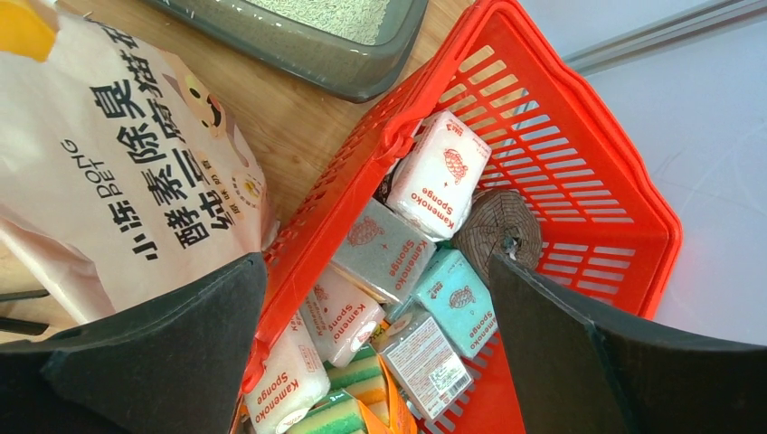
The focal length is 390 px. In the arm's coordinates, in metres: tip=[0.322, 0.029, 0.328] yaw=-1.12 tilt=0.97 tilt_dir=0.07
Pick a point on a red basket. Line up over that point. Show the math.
Red basket: at (497, 77)
Where the gripper would land: (267, 237)
Offset right in the picture ≈ 0.178 m
Offset up in the picture ≈ 0.134 m
Picture right, in the arm's axes = (cos(yaw), sin(yaw)) = (cos(-1.12), sin(-1.12)) = (0.436, -0.900)
Picture up, in the arm's axes = (-sin(yaw), cos(yaw)) = (0.900, 0.436)
Move = offset right × picture right + offset up × picture up = 0.178 × (0.436, -0.900) + 0.134 × (0.900, 0.436) = (0.198, -0.102) m
Target = tip + move = (0.322, 0.029) + (0.198, -0.102) = (0.520, -0.073) m
Length of the move = √(0.198² + (-0.102)²) = 0.223 m
Already lined up (within 0.02 m)? 0.223 ≥ 0.02, so no
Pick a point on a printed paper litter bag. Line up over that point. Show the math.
Printed paper litter bag: at (134, 207)
Where the gripper would land: (267, 237)
Offset right in the picture ≈ -0.083 m
Offset up in the picture ≈ 0.022 m
Picture right, in the arm's axes = (cos(yaw), sin(yaw)) = (cos(-1.12), sin(-1.12)) = (0.436, -0.900)
Picture up, in the arm's axes = (-sin(yaw), cos(yaw)) = (0.900, 0.436)
Move = offset right × picture right + offset up × picture up = -0.083 × (0.436, -0.900) + 0.022 × (0.900, 0.436) = (-0.016, 0.084) m
Target = tip + move = (0.322, 0.029) + (-0.016, 0.084) = (0.306, 0.113) m
Length of the move = √((-0.016)² + 0.084²) = 0.086 m
Already lined up (within 0.02 m)? 0.086 ≥ 0.02, so no
